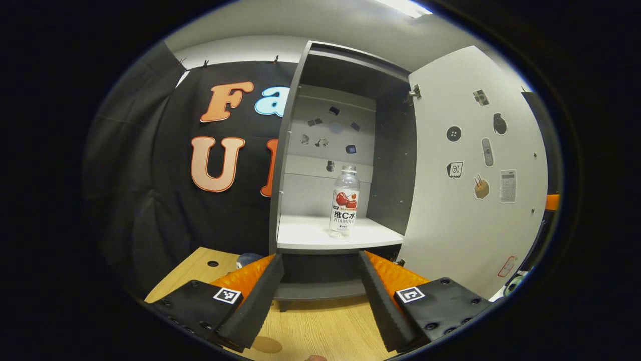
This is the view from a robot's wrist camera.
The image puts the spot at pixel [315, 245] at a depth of 0.148 meters.
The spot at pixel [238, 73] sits 0.285 meters from the camera.
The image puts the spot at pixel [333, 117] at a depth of 0.267 meters.
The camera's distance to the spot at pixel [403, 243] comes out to 0.173 meters.
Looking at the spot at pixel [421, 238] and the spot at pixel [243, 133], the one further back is the spot at pixel [243, 133].
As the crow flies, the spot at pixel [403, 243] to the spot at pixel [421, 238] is 0.033 meters.
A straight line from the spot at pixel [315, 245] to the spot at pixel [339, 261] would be 0.171 meters long.
